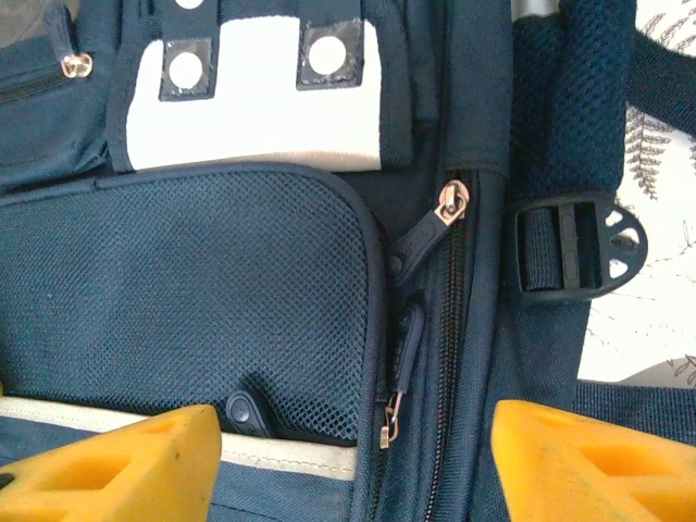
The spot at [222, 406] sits 6 inches from the camera.
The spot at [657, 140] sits 6 inches from the camera.
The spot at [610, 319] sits 7 inches from the camera.
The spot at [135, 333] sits 6 inches from the camera.
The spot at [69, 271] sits 7 inches from the camera.
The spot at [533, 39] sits 6 inches from the camera.
